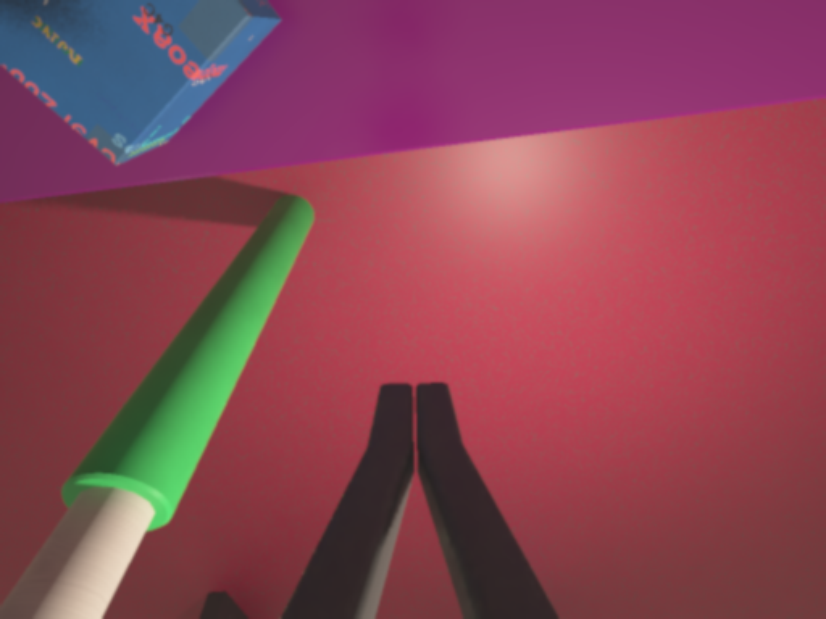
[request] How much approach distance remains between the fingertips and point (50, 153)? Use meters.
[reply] About 0.137 m.
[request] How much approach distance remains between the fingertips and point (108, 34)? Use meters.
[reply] About 0.092 m.
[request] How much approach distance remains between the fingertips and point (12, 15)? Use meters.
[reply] About 0.091 m.
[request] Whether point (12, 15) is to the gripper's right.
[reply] Nope.
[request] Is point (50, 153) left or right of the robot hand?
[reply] Left.
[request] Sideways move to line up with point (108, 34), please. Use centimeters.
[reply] Left by 10.8 cm.
